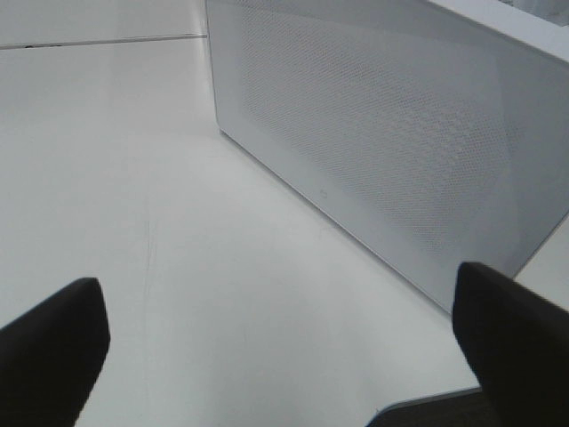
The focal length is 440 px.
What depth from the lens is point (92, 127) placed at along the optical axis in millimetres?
550

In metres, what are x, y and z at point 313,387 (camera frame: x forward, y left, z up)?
(0.354, -0.024, -0.155)

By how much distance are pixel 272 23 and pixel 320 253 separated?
0.715 ft

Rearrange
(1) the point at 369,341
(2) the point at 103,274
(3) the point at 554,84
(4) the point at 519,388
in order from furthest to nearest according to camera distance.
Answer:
1. (2) the point at 103,274
2. (1) the point at 369,341
3. (3) the point at 554,84
4. (4) the point at 519,388

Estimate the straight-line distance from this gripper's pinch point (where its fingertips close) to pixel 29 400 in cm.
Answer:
6.1

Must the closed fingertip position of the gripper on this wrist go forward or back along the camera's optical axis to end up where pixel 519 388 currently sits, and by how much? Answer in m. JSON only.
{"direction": "back", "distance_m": 0.027}

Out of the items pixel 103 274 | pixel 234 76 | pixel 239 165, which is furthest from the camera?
pixel 239 165

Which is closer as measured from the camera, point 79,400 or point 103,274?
point 79,400

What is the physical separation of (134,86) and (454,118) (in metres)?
0.463

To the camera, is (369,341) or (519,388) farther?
(369,341)

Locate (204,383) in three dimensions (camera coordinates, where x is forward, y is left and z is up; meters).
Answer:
(0.353, 0.062, -0.151)

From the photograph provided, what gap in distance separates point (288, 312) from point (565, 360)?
329 millimetres

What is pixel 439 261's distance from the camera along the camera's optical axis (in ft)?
1.196

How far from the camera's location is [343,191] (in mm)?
416

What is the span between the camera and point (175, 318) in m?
0.389

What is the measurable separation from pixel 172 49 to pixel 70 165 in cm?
26.2

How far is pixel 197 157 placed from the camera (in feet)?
1.708

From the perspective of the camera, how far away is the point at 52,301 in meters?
0.103

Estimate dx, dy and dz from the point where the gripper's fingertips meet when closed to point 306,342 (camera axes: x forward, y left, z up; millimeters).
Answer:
(257, -20, -96)

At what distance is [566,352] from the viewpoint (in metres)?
0.079

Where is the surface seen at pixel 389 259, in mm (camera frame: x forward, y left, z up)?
(424, -103, -63)

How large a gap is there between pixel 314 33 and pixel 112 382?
1.038 ft

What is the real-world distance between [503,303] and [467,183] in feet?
0.720

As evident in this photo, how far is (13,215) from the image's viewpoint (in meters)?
0.457

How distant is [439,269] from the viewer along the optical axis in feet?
1.213

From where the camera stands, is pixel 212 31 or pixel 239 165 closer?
pixel 212 31

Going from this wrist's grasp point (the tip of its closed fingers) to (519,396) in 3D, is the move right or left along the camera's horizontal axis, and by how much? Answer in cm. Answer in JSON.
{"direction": "right", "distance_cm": 5.1}
